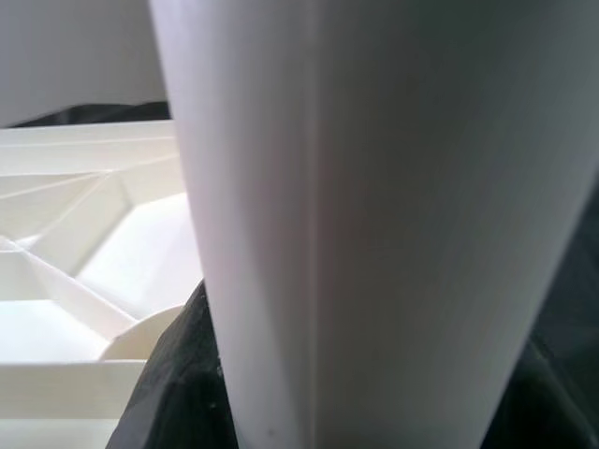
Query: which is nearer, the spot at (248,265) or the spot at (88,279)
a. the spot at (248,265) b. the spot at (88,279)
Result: a.
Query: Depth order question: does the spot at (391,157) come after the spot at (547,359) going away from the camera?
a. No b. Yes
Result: a.
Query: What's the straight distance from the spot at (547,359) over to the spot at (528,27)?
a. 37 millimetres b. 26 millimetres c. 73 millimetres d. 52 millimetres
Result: d.
